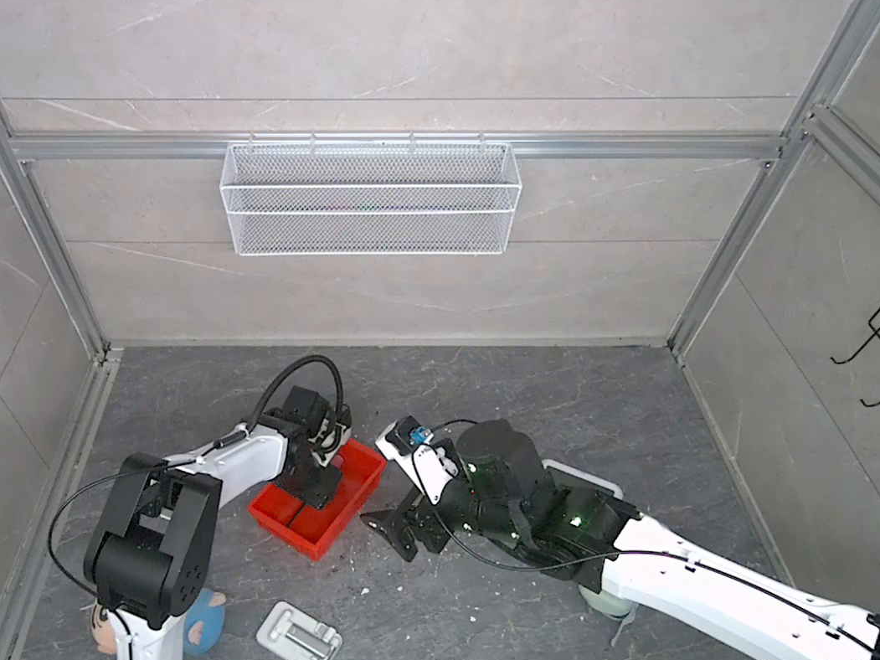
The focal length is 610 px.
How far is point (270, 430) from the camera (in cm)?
73.2
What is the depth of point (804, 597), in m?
0.458
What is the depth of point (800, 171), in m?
0.953
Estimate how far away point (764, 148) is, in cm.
95.7
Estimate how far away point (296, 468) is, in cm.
77.1
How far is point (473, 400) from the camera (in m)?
1.150
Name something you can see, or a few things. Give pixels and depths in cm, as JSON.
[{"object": "white wire mesh basket", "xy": [268, 203], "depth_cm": 90.7}]
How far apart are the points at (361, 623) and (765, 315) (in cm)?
84.8
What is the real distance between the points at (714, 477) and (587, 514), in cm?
64.0
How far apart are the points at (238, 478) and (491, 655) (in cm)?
46.6
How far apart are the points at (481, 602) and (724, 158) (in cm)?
79.3
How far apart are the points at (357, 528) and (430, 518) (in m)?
0.340
